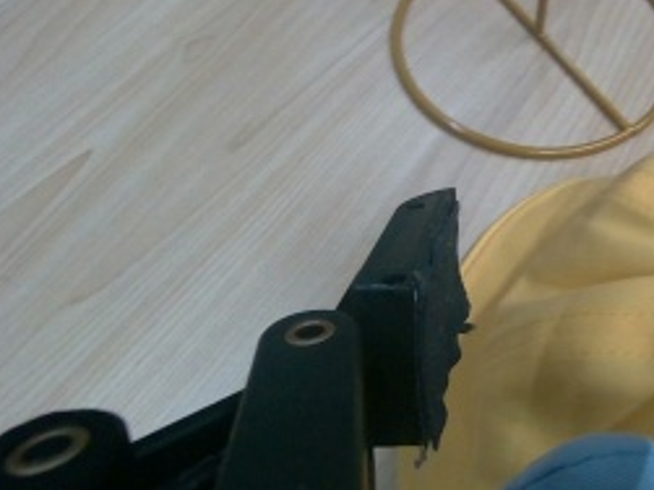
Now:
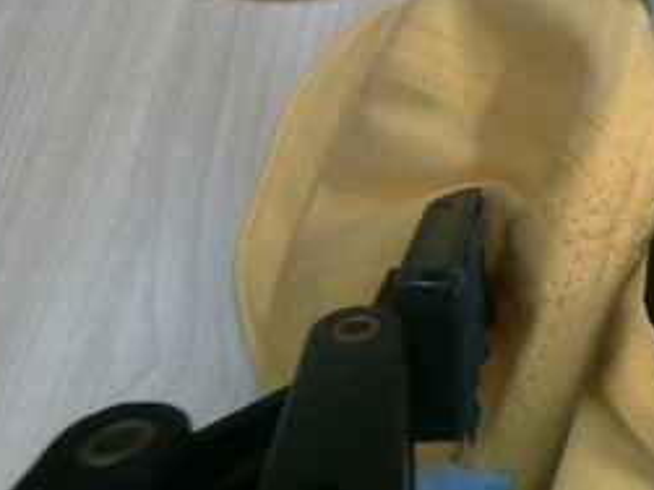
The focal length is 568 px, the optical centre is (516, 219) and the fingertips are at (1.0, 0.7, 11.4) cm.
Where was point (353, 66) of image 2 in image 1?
[554, 207]
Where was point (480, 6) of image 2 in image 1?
out of view
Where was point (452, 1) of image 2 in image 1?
out of view
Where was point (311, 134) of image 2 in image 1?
[509, 248]
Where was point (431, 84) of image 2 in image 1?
[653, 211]
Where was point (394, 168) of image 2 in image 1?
[606, 265]
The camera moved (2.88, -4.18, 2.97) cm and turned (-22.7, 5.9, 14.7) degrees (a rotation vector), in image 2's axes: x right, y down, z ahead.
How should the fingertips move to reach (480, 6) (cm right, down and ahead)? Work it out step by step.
In image 1: out of view, so can't triangulate
Depth by eye: about 10.5 cm
Right of the camera = (x - centre x) * depth / focal length = (480 - 516) * 10.5 / 568 = -0.7 cm
Down from the camera = (y - centre y) * depth / focal length = (6 - 219) * 10.5 / 568 = -3.9 cm
From the fingertips = (right, down, depth) - fingertips = (-0.7, -3.9, 10.5) - (1.0, 0.7, 11.4) = (-1.7, -4.6, -0.9) cm
Would the fingertips close on that exact spot? no
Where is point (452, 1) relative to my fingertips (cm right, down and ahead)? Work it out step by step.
In image 1: out of view, so can't triangulate
Depth by eye: about 11.1 cm
Right of the camera = (x - centre x) * depth / focal length = (452 - 516) * 11.1 / 568 = -1.3 cm
Down from the camera = (y - centre y) * depth / focal length = (1 - 219) * 11.1 / 568 = -4.3 cm
From the fingertips = (right, down, depth) - fingertips = (-1.3, -4.3, 11.1) - (1.0, 0.7, 11.4) = (-2.3, -5.0, -0.3) cm
Would the fingertips close on that exact spot? no
